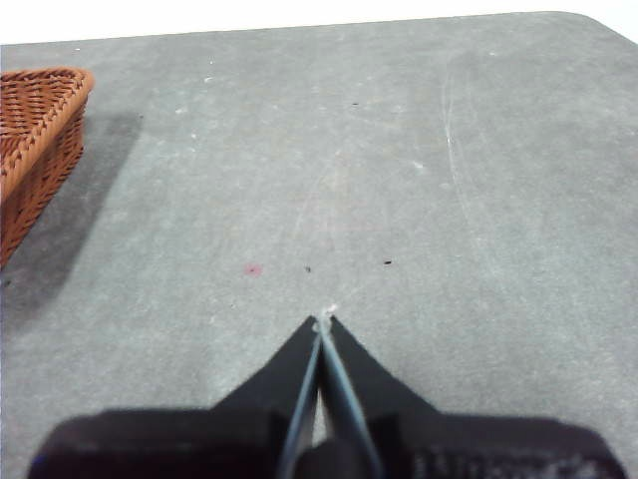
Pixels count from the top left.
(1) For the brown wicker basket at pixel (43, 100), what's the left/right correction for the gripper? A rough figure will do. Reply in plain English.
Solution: The sideways correction needed to align the end effector with the brown wicker basket is 0.25 m left.
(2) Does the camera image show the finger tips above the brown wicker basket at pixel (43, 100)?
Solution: No.
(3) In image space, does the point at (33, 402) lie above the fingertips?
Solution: No.
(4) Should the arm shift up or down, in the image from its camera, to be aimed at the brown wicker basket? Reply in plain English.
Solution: Pointing the TCP at the brown wicker basket means moving it in the image up.
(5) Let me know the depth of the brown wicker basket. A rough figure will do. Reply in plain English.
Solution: Seen from the camera, the brown wicker basket lies at a depth of 0.40 m.
